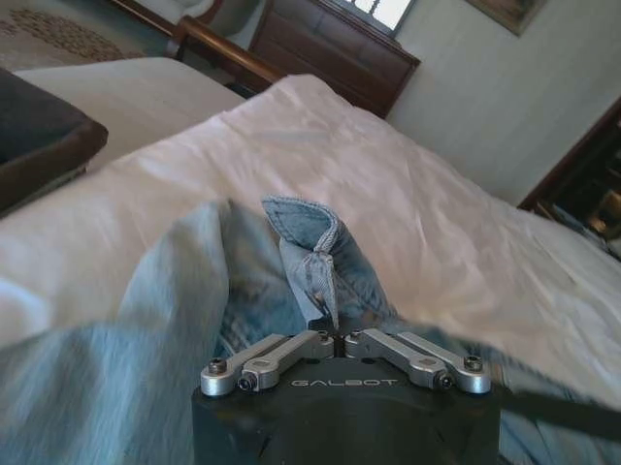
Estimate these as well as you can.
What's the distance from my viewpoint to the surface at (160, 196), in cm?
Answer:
Looks like 41.8 centimeters.
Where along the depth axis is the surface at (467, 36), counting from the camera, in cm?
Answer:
300.8 centimeters.
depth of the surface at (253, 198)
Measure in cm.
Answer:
Maybe 55.8 centimeters.
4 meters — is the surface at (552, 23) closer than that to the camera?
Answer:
yes
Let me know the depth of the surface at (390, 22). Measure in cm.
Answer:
It's about 300.9 centimeters away.
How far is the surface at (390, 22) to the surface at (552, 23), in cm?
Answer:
Roughly 122.1 centimeters.
